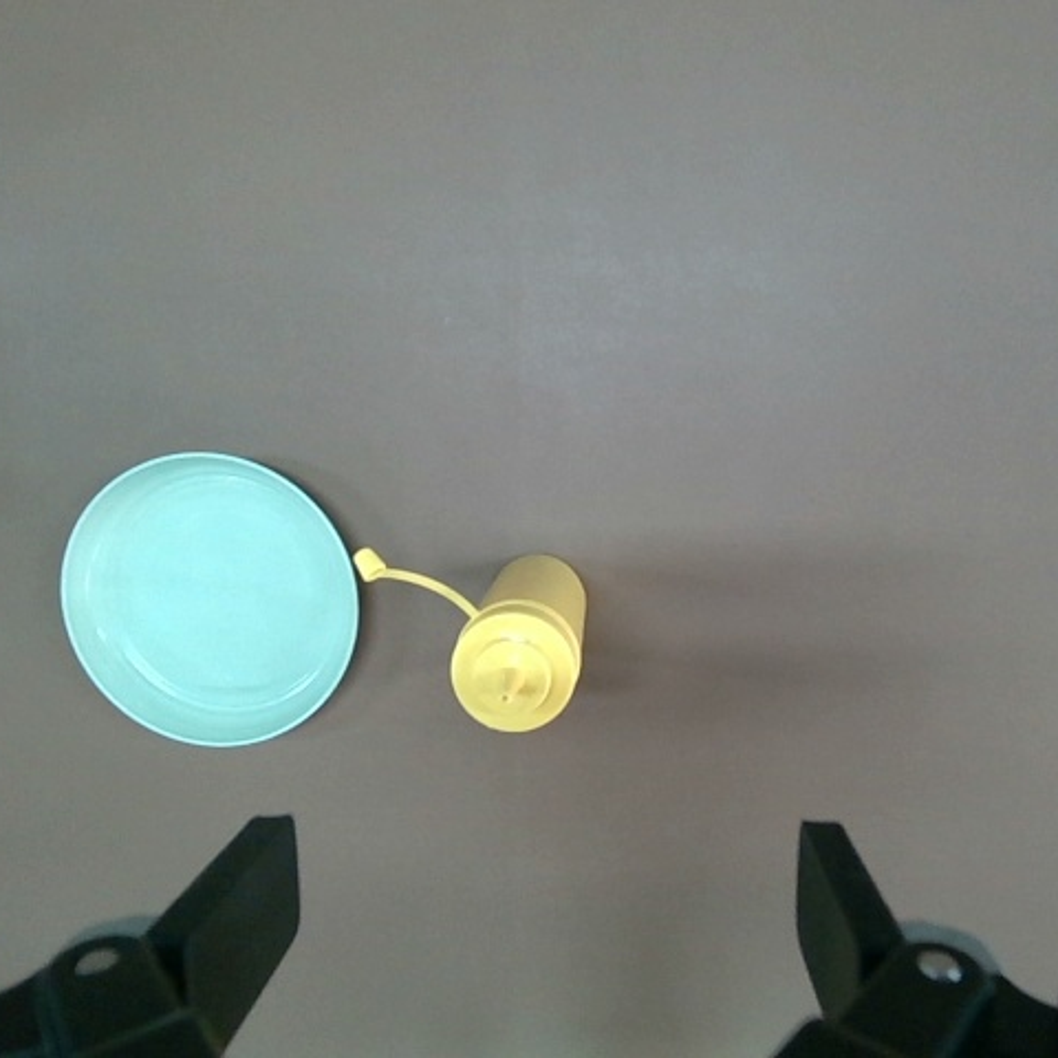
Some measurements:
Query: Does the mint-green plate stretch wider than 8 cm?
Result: Yep
